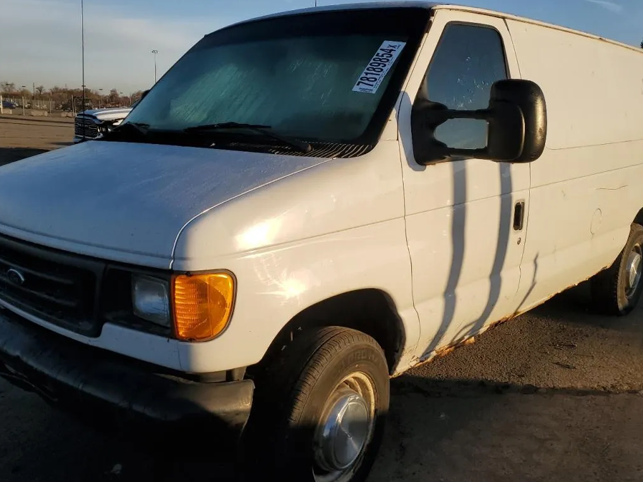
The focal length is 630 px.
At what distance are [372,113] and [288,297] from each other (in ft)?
3.19

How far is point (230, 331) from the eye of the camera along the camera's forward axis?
7.12 feet

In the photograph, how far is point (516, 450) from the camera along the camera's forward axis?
337cm

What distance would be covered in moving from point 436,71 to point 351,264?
1120 millimetres

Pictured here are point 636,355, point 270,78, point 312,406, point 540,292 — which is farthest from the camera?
point 636,355

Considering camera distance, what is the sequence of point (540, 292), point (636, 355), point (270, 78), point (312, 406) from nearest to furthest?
point (312, 406) → point (270, 78) → point (540, 292) → point (636, 355)

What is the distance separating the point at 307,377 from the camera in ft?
7.87

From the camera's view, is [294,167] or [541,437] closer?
[294,167]

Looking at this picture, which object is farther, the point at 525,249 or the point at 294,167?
the point at 525,249

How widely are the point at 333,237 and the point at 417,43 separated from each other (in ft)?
3.60

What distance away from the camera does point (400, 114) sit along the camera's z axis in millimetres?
2770

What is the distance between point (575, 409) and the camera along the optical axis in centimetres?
387

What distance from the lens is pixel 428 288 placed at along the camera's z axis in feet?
9.74

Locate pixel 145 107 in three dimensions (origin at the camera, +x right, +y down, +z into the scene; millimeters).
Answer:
(-1015, -772, 3665)

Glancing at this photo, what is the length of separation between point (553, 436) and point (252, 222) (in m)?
2.36

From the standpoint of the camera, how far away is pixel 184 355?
7.03ft

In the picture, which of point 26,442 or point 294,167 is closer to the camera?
point 294,167

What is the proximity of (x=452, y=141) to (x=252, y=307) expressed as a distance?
4.66 feet

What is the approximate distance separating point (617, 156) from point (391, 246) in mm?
2680

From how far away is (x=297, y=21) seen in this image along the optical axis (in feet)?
11.3

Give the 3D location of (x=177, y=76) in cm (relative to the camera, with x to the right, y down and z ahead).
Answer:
(-85, -98, 376)

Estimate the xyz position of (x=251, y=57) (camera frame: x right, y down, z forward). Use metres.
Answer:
(-0.38, -0.99, 3.44)

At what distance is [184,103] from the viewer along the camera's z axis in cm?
344
